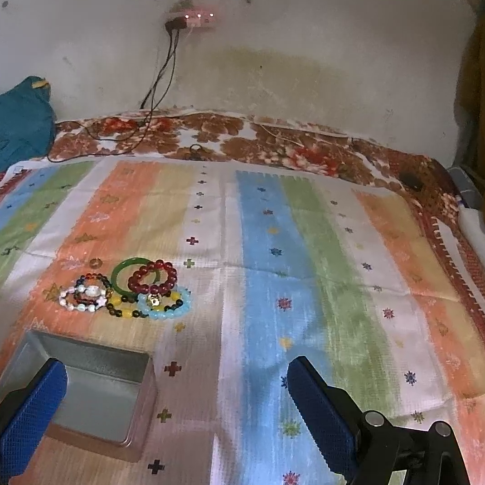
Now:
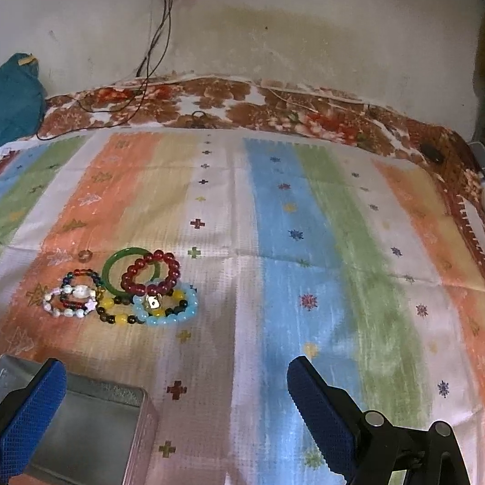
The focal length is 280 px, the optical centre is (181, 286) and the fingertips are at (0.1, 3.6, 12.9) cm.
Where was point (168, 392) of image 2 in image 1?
[165, 370]
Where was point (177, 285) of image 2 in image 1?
[174, 288]
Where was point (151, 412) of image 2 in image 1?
[151, 386]
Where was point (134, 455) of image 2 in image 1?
[135, 421]
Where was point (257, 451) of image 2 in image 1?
[240, 417]
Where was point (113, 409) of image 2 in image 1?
[119, 383]
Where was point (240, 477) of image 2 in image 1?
[227, 436]
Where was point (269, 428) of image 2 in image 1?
[250, 399]
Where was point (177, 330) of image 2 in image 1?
[173, 322]
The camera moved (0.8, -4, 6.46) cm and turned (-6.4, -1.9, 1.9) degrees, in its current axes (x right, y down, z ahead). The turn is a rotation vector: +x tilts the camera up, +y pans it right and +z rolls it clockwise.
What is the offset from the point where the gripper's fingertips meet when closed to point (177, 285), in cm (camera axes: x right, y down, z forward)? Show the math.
Same point in image 1: (174, 288)
Lens distortion: small
Corrected for the turn = (174, 288) rotated by (6.4, 1.9, -1.9) degrees = (183, 257)
Parallax in y = 257 - 285 = -28 px
Pixels from centre = 257 - 286 = -29 px
Depth = (focal length * move down - pixels from centre * move ahead) / parallax = (280 * (-4) - (-29) * 6.46) / (-28) = (-1120 - (-187.34)) / (-28) = -932.66 / (-28) = 33.3 cm
Right of the camera = (x - centre x) * depth / focal length = (177 - 181) * 33.3 / 280 = -0.5 cm
Down from the camera = (y - centre y) * depth / focal length = (285 - 286) * 33.3 / 280 = -0.1 cm
From the fingertips = (right, down, depth) - fingertips = (-0.5, -0.1, 33.3) - (0.1, 3.6, 12.9) = (-0.6, -3.7, 20.4) cm
Between the fingers? no
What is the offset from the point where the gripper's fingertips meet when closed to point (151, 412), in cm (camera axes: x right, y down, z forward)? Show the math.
Same point in image 1: (151, 386)
Lens distortion: too large to triangulate
Estimated depth ~ 20.3 cm
Right of the camera ~ -2.4 cm
Down from the camera ~ 9.9 cm
From the fingertips = (right, down, depth) - fingertips = (-2.4, 9.9, 20.3) - (0.1, 3.6, 12.9) = (-2.5, 6.3, 7.4) cm
Between the fingers? no
